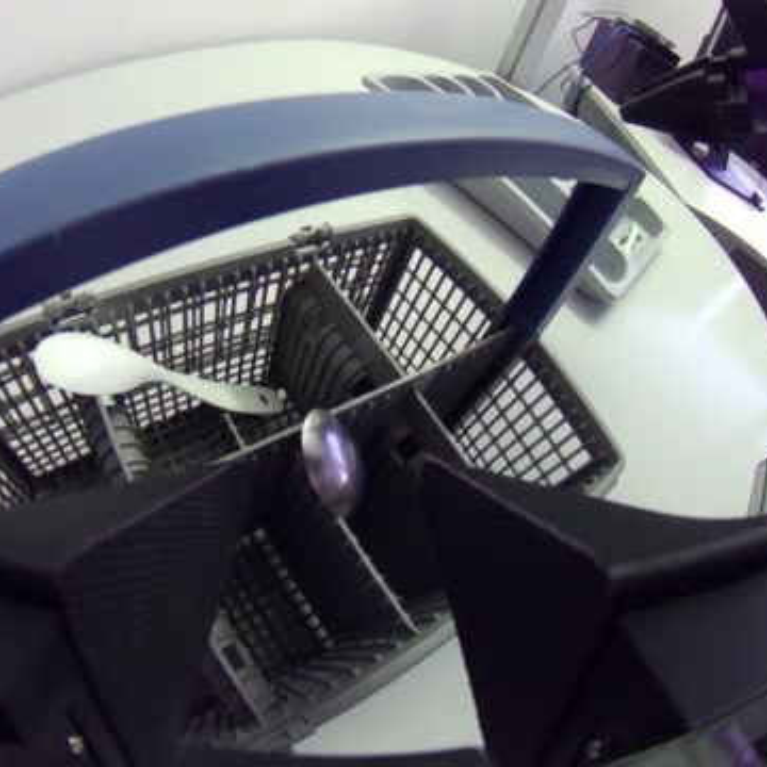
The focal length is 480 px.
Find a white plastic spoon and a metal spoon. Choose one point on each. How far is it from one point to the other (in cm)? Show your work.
White plastic spoon: at (133, 378), depth ≈ 16.0 cm
Metal spoon: at (329, 457), depth ≈ 13.1 cm
Offset in the image plane ≈ 7.3 cm
Depth offset = 16.0 − 13.1 = 2.9 cm
Total distance = √(offset in the image plane² + depth offset²) = √(7.3² + 2.9²) = 7.9 cm
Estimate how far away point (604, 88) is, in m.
1.053
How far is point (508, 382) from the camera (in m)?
0.206
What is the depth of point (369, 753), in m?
0.173
